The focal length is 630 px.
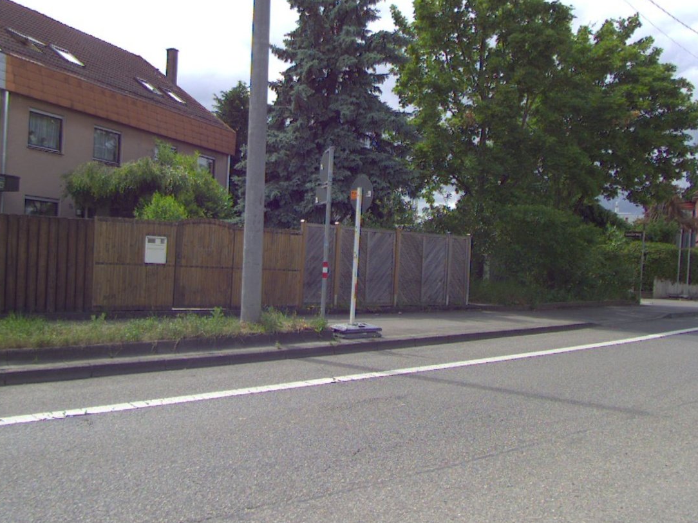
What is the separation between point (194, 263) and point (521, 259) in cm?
1100

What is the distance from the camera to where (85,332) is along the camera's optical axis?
26.0 ft

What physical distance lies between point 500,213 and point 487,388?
11.8 m

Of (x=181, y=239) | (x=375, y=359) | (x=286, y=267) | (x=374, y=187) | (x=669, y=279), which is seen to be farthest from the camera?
(x=669, y=279)

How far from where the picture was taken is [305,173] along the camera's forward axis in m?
16.5

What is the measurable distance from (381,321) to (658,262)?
21.8 meters

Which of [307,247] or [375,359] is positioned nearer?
[375,359]

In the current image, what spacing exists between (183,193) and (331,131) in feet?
24.1

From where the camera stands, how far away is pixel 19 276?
1028 cm

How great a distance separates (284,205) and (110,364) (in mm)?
9420

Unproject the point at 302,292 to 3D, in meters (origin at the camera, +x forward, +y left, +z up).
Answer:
(14.22, 1.07, -0.67)

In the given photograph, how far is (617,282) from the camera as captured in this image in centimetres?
2525

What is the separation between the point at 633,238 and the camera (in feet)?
102

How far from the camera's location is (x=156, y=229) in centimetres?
1183

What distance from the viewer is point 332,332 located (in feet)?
36.0

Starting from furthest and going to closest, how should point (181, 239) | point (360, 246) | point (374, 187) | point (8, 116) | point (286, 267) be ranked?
point (8, 116), point (374, 187), point (360, 246), point (286, 267), point (181, 239)

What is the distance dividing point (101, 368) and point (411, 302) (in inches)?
384

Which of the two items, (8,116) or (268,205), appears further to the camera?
(8,116)

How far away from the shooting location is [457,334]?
12747mm

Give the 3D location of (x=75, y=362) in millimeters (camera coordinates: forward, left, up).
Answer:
(7410, 3343, -1186)

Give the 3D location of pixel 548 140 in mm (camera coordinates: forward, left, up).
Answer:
(18970, -5621, 3321)

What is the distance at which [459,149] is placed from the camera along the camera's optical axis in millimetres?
19221

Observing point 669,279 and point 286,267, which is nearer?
point 286,267
